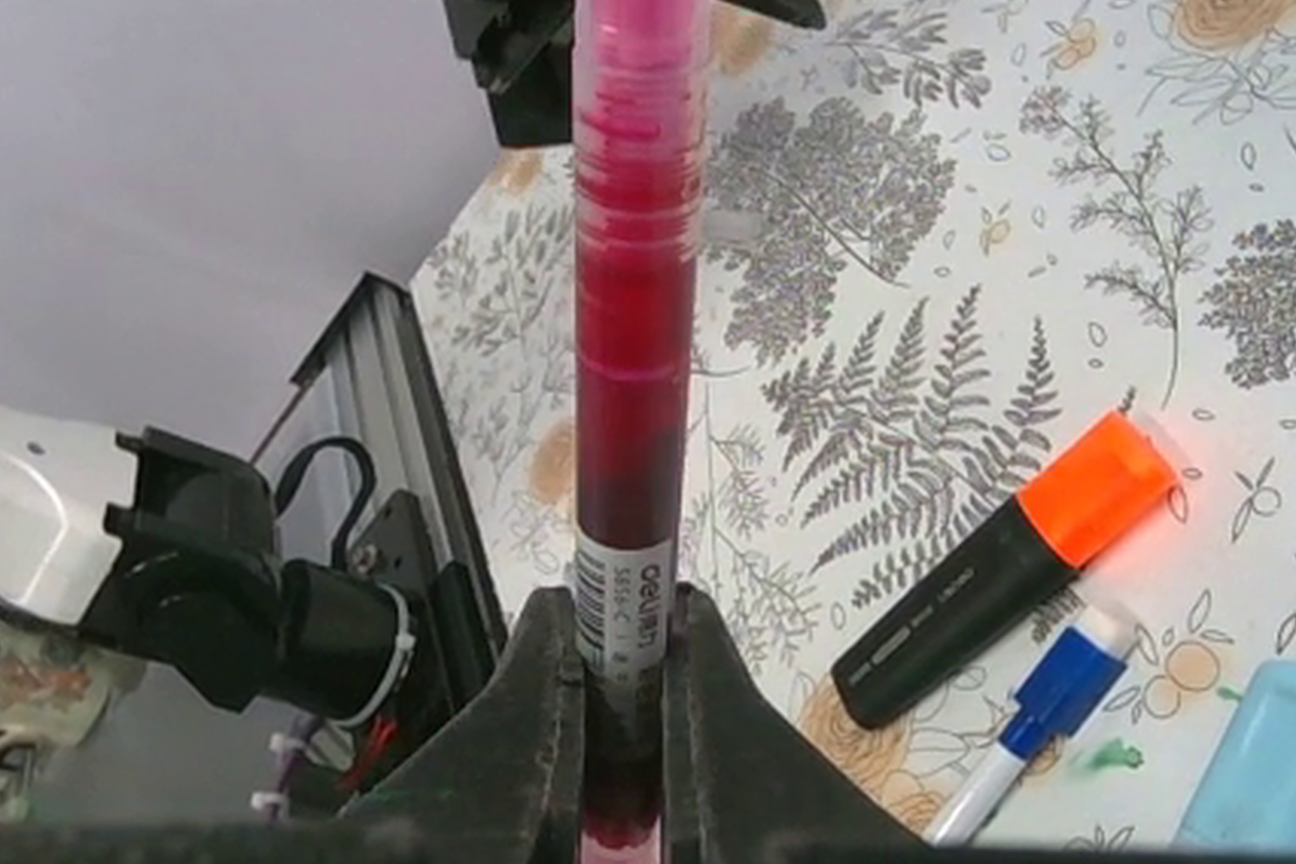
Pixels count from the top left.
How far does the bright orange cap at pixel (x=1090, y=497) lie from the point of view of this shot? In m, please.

About 0.291 m

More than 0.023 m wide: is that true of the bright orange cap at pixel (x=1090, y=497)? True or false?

True

